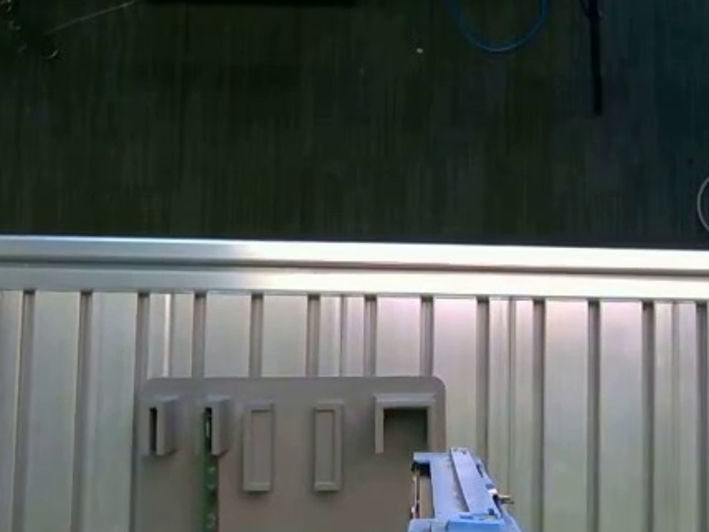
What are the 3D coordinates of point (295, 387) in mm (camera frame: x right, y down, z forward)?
(-40, 83, 448)

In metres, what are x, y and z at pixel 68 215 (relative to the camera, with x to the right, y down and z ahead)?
(-0.558, -0.096, 1.357)

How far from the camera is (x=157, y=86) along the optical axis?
4.545 feet

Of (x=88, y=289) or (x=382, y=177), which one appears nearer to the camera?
(x=88, y=289)

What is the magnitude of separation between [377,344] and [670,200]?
1.061 meters

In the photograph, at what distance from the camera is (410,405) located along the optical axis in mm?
422

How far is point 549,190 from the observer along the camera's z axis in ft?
4.288

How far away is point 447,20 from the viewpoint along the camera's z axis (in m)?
1.372

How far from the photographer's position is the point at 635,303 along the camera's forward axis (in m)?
0.452

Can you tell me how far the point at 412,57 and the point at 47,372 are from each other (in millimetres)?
1077

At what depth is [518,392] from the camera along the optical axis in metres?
0.448

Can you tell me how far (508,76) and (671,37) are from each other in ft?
1.183

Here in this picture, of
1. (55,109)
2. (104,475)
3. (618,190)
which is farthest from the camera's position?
(55,109)

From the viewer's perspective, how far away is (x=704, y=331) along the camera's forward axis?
0.447m

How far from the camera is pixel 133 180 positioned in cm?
135.9

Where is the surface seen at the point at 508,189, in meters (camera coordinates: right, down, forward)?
(0.311, -0.154, 1.312)

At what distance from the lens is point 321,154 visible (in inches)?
52.96

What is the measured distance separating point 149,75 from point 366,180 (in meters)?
0.484

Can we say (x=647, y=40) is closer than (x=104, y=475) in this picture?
No

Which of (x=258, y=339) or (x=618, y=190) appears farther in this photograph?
(x=618, y=190)

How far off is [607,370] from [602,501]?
0.304 ft

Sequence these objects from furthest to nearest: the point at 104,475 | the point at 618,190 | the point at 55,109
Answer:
the point at 55,109, the point at 618,190, the point at 104,475

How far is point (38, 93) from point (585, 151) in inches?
43.46
